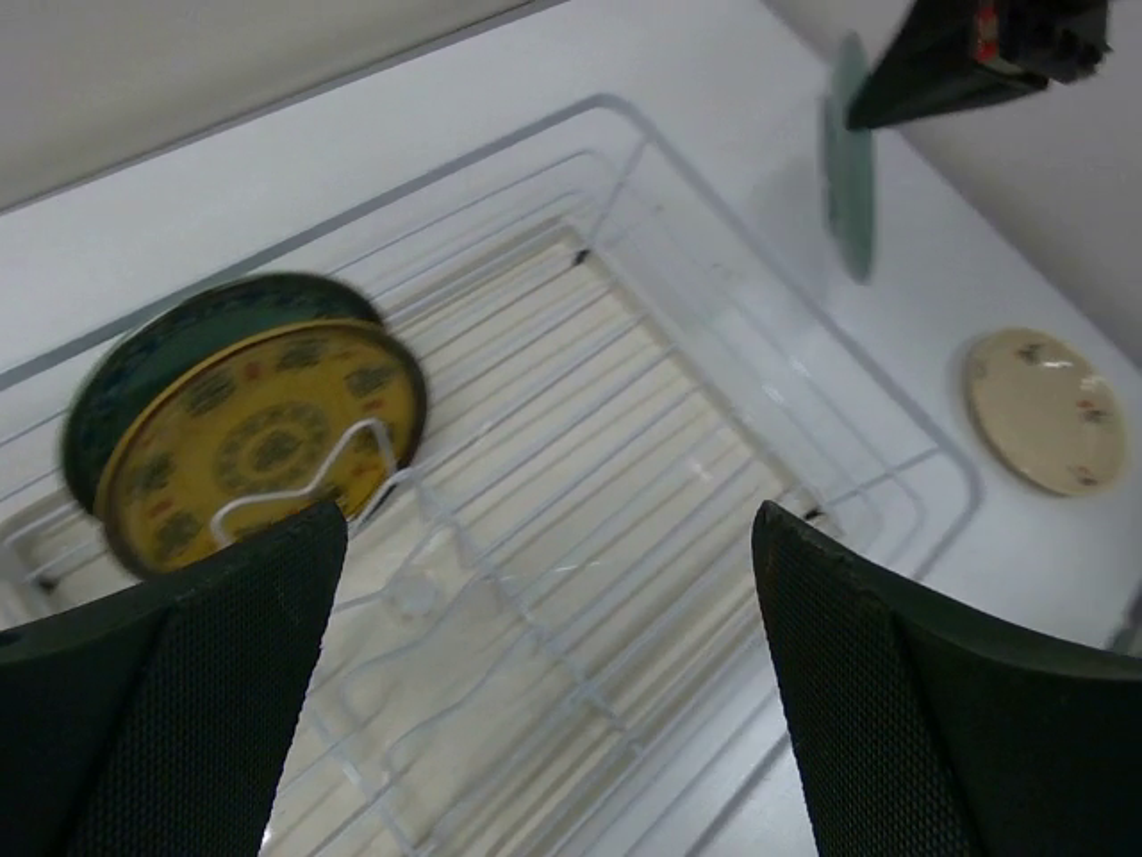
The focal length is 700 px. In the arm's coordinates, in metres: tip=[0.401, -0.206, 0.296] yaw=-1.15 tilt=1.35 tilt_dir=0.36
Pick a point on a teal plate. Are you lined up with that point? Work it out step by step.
Teal plate: at (239, 311)
Spot straight below the gripper: (437, 675)
Gap right in the image ~ -0.100 m
Gap up in the image ~ 0.114 m
Image right, in the arm's axes = (cos(yaw), sin(yaw)) = (cos(-1.15), sin(-1.15)) = (0.408, -0.913)
Image up, in the arm's axes = (-sin(yaw), cos(yaw)) = (0.913, 0.408)
Move = gap right * image right + gap up * image up = -0.100 * (0.408, -0.913) + 0.114 * (0.913, 0.408) = (0.063, 0.138) m
Goal = tip + move = (0.401, -0.206) + (0.063, 0.138) = (0.464, -0.068) m
Distance to move = sqrt(0.063**2 + 0.138**2) = 0.152 m
Lined up (within 0.02 m)? 0.152 >= 0.02, so no
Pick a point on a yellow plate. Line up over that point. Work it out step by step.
Yellow plate: at (252, 420)
Spot straight below the gripper: (437, 675)
Gap right in the image ~ -0.095 m
Gap up in the image ~ 0.086 m
Image right, in the arm's axes = (cos(yaw), sin(yaw)) = (cos(-1.15), sin(-1.15)) = (0.408, -0.913)
Image up, in the arm's axes = (-sin(yaw), cos(yaw)) = (0.913, 0.408)
Move = gap right * image right + gap up * image up = -0.095 * (0.408, -0.913) + 0.086 * (0.913, 0.408) = (0.040, 0.122) m
Goal = tip + move = (0.401, -0.206) + (0.040, 0.122) = (0.441, -0.084) m
Distance to move = sqrt(0.040**2 + 0.122**2) = 0.128 m
Lined up to begin with (within 0.02 m)? 0.128 >= 0.02, so no
